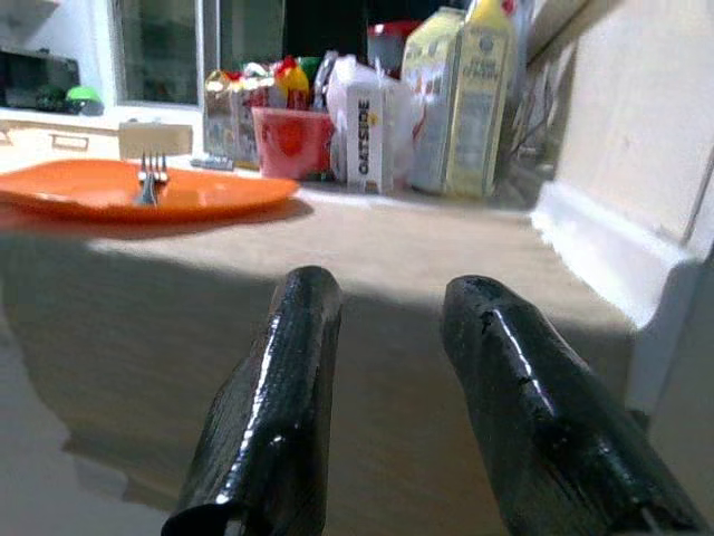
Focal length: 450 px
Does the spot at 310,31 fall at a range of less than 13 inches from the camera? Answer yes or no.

No

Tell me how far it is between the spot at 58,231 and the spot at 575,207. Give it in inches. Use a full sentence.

The Euclidean distance from the spot at 58,231 to the spot at 575,207 measures 13.5 inches.

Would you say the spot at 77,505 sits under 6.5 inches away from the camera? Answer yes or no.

No

